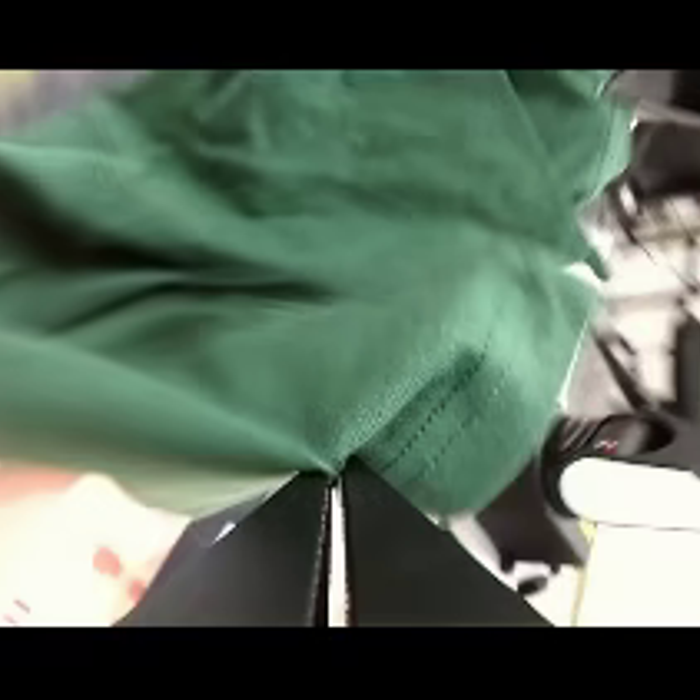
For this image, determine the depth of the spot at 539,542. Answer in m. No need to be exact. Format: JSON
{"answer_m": 0.66}
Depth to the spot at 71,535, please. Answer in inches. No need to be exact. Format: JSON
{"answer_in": 15}
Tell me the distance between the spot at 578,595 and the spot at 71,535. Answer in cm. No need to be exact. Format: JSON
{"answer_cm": 57}
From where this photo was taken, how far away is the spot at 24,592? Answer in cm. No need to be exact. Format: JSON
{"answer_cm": 37}
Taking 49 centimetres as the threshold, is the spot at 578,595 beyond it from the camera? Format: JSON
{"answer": true}
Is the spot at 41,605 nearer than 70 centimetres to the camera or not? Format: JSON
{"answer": true}
